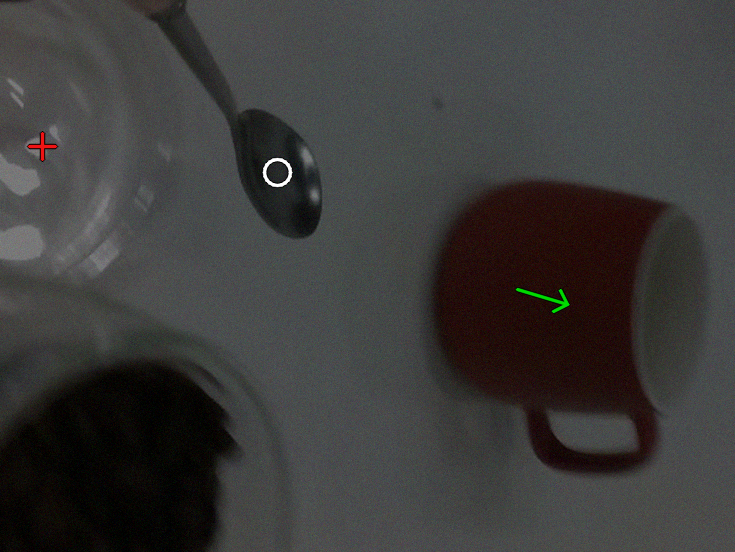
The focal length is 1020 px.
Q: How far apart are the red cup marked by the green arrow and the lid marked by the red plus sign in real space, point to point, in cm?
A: 18.3 cm
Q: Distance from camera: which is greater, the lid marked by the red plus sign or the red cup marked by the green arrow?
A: The red cup
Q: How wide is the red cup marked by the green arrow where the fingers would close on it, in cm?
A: 11.0 cm
